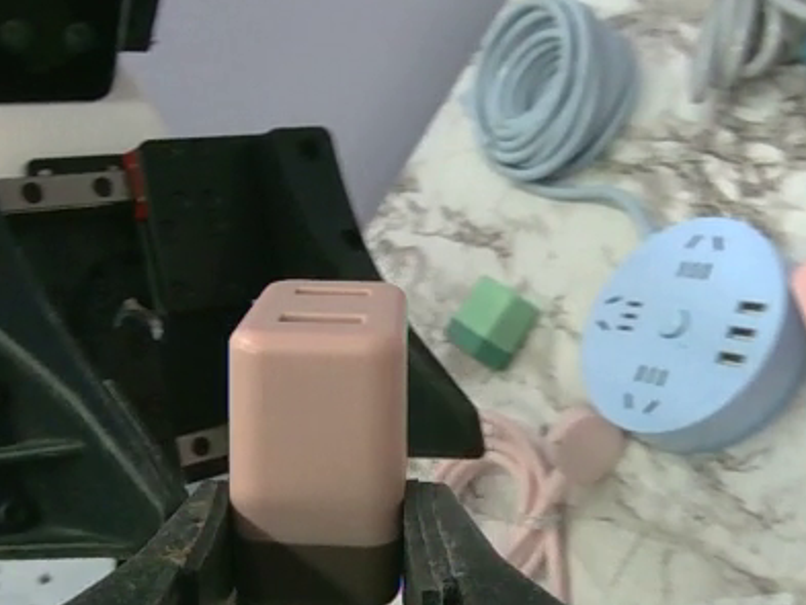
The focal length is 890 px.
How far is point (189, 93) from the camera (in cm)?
67.4
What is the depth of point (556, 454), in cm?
43.4
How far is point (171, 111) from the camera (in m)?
0.68
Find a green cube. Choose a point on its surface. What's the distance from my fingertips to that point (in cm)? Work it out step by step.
Where the fingertips would meet: at (326, 497), depth ~ 14.9 cm
Green cube: at (491, 325), depth ~ 51.9 cm
Ahead = object depth - fingertip depth = 51.9 - 14.9 = 37.0 cm
Right of the fingertips ~ 7.9 cm
Down from the fingertips ~ -5.5 cm
Straight-line distance = sqrt(ahead**2 + right**2 + down**2) = sqrt(37.0**2 + 7.9**2 + (-5.5)**2) = 38.2 cm
